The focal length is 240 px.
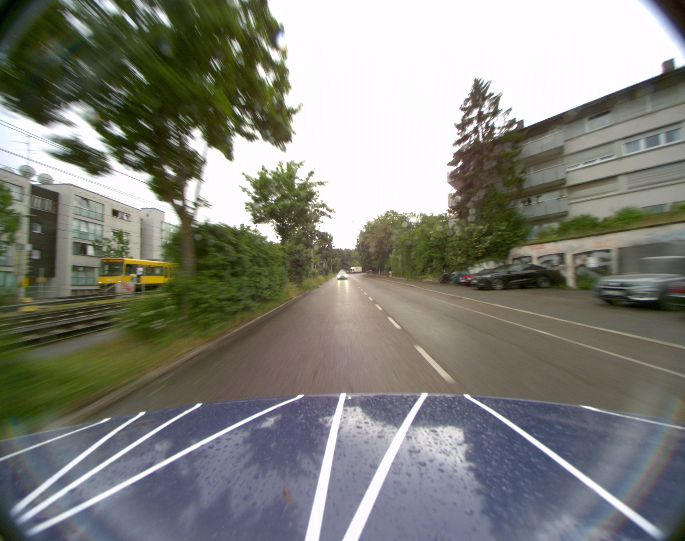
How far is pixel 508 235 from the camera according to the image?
1920cm

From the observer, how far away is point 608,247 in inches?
485

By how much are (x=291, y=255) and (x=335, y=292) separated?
173 inches

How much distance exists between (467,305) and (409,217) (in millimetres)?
47158

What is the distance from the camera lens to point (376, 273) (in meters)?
66.2

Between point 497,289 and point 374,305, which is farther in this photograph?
point 497,289

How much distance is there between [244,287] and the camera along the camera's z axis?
7.89m

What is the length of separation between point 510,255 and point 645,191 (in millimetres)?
10180

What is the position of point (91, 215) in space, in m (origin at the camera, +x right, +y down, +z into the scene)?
(-30.66, -6.93, 29.19)

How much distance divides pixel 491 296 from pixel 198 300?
14156 mm

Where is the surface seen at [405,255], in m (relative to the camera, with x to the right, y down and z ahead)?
(7.81, -2.32, 30.72)

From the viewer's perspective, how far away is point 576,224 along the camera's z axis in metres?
17.8

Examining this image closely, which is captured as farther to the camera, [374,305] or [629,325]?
[374,305]

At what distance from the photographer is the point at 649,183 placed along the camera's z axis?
59.0 ft

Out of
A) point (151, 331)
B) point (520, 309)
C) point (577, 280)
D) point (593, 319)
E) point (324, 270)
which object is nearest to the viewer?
point (151, 331)

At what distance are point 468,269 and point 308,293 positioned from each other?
44.8 ft

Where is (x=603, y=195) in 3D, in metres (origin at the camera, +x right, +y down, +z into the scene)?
(21.08, -6.35, 19.55)

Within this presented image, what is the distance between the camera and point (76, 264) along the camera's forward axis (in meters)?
27.3

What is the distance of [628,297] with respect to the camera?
757 cm

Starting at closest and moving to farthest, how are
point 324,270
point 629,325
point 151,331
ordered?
1. point 151,331
2. point 629,325
3. point 324,270

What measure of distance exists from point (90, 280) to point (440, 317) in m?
39.6

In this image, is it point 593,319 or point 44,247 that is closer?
point 593,319

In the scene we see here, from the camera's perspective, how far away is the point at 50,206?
1057 inches
